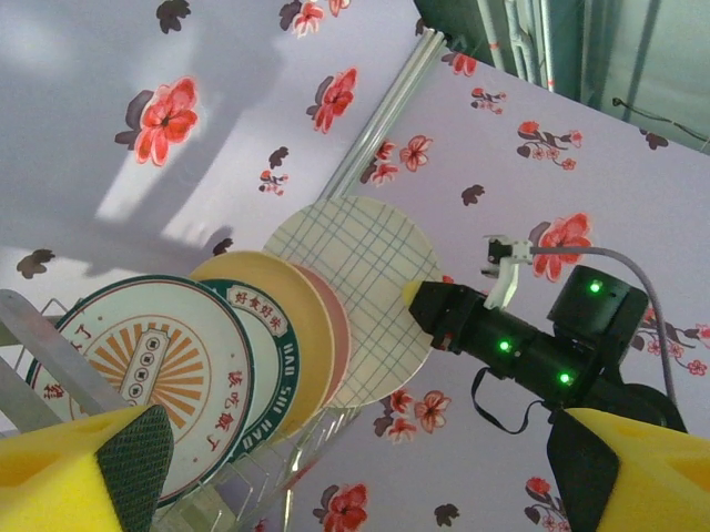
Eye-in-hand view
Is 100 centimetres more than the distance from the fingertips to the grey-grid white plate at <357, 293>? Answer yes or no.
Yes.
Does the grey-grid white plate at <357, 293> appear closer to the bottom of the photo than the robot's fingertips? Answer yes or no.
No.
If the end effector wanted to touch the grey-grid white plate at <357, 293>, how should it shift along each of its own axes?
Left by 0.5 centimetres; down by 21.5 centimetres; forward by 37.7 centimetres.
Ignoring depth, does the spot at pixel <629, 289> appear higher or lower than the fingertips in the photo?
Higher.
